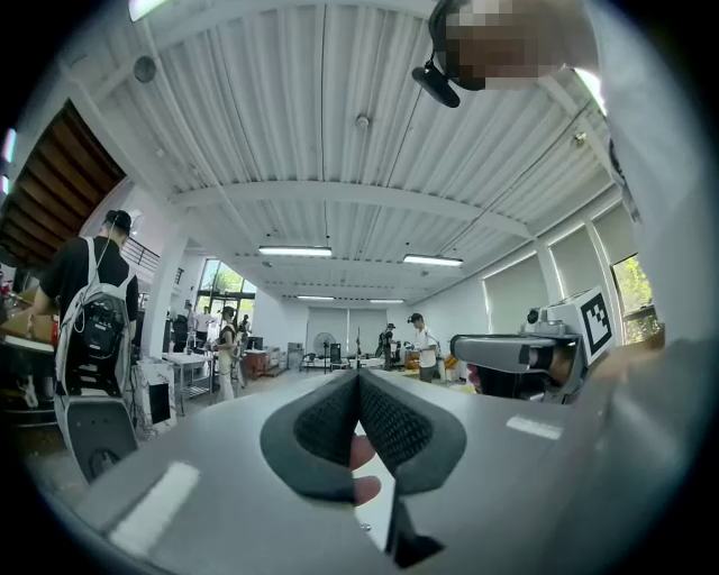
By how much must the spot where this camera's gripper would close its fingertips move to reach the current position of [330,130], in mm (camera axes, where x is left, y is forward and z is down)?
(251, 1042, -1405)

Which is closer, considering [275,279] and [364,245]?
[364,245]

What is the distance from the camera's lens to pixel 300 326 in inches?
218.80

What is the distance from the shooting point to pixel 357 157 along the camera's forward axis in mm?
1439

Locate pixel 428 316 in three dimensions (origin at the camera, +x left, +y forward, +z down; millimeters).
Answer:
(-2510, 5814, 1073)

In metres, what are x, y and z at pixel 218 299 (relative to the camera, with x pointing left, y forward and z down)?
(6.036, 6.067, 0.552)

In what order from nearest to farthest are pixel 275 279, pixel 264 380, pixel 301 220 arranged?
pixel 301 220, pixel 264 380, pixel 275 279

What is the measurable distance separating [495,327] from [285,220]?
15.625 feet

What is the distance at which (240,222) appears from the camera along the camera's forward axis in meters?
1.956

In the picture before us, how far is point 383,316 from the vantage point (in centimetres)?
534.1

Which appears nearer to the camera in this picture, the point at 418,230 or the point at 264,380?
the point at 418,230

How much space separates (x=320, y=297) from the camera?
5136mm

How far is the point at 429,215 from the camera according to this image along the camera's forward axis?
87.49 inches

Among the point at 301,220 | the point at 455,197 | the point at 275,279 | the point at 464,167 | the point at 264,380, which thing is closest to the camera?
the point at 464,167

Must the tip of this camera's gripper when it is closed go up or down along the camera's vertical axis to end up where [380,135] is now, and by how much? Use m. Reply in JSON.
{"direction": "up", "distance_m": 1.390}

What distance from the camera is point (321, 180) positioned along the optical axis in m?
1.683

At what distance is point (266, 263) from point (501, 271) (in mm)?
4968

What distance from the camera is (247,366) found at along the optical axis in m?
3.873

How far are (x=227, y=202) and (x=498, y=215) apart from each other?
11.991 feet

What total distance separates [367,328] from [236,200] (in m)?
4.607

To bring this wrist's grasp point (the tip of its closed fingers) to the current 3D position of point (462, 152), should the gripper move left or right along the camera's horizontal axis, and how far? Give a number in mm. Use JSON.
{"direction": "right", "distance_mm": 1021}

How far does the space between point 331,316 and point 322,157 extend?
445.3 cm

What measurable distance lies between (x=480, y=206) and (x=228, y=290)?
27.603 feet

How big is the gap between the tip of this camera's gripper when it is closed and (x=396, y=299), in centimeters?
527.9

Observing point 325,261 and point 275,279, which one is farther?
point 275,279

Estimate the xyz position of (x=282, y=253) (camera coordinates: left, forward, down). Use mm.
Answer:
(1228, 2565, -536)

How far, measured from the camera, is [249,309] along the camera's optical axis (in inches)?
236.66
